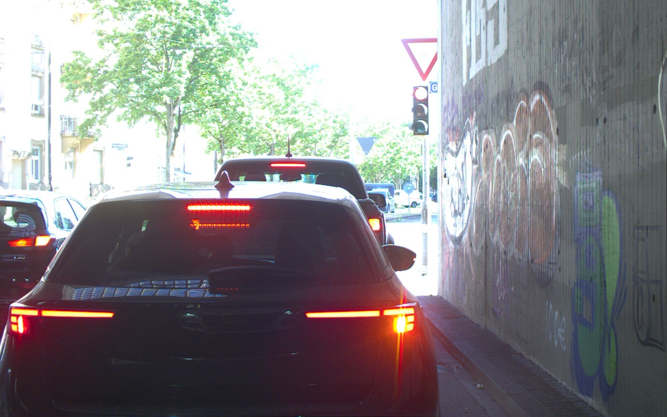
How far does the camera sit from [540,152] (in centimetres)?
961

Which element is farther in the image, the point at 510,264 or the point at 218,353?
the point at 510,264

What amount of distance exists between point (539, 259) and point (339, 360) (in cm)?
574

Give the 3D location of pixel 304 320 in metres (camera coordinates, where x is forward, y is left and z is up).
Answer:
(4.30, 0.10, -0.42)

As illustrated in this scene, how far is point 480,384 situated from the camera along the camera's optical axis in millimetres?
9449

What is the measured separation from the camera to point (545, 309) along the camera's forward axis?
9.46 metres

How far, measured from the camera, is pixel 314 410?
425 cm

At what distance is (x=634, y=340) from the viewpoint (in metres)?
6.87

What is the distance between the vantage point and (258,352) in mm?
4276

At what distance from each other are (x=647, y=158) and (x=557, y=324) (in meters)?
2.73

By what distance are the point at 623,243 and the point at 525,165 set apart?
3.16 metres

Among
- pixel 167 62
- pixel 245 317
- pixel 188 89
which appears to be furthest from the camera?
pixel 167 62

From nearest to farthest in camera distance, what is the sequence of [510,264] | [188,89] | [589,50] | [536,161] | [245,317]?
[245,317] → [589,50] → [536,161] → [510,264] → [188,89]

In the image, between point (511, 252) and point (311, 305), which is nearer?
point (311, 305)

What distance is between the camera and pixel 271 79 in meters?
69.3

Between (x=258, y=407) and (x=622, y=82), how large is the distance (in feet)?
12.2

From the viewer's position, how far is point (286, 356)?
4306 millimetres

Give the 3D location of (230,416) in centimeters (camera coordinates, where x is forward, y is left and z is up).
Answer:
(427, 36, -75)

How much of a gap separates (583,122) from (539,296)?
6.86 feet

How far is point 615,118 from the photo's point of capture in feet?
23.9

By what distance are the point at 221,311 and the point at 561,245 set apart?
5.03 m

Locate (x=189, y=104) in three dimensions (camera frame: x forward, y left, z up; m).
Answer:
(57.81, 6.88, 4.83)

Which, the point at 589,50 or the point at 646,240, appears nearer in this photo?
the point at 646,240
